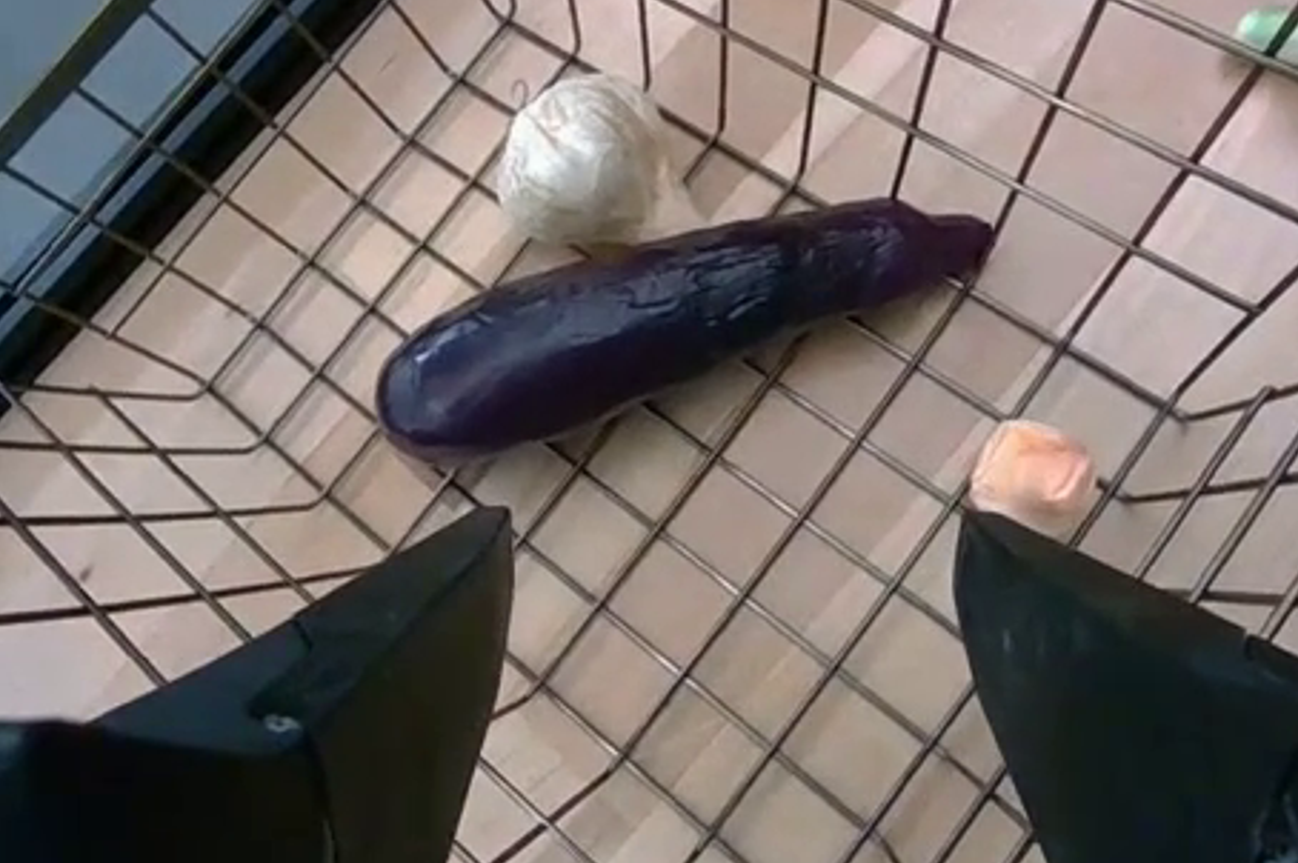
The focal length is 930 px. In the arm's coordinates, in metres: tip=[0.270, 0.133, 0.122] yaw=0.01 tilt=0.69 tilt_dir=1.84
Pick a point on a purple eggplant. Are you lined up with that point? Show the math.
Purple eggplant: pixel (673, 318)
Spot straight below the gripper: (789, 641)
Gap right in the image ≈ -0.021 m
Gap up in the image ≈ 0.074 m
Image right, in the arm's axes = (cos(yaw), sin(yaw)) = (cos(0.01), sin(0.01)) = (1.000, 0.010)
Image up, in the arm's axes = (-sin(yaw), cos(yaw)) = (-0.010, 1.000)
Move = gap right × image right + gap up × image up = -0.021 × (1.000, 0.010) + 0.074 × (-0.010, 1.000) = (-0.022, 0.074) m
New position = tip + move = (0.270, 0.133) + (-0.022, 0.074) = (0.248, 0.207) m
Distance to move = √((-0.022)² + 0.074²) = 0.077 m
Lined up (within 0.02 m)? 0.077 ≥ 0.02, so no
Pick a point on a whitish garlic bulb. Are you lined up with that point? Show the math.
Whitish garlic bulb: pixel (578, 155)
Spot straight below the gripper: (789, 641)
Gap right in the image ≈ -0.044 m
Gap up in the image ≈ 0.118 m
Image right, in the arm's axes = (cos(yaw), sin(yaw)) = (cos(0.01), sin(0.01)) = (1.000, 0.010)
Image up, in the arm's axes = (-sin(yaw), cos(yaw)) = (-0.010, 1.000)
Move = gap right × image right + gap up × image up = -0.044 × (1.000, 0.010) + 0.118 × (-0.010, 1.000) = (-0.045, 0.118) m
New position = tip + move = (0.270, 0.133) + (-0.045, 0.118) = (0.225, 0.251) m
Distance to move = √((-0.045)² + 0.118²) = 0.126 m
Lined up (within 0.02 m)? 0.126 ≥ 0.02, so no
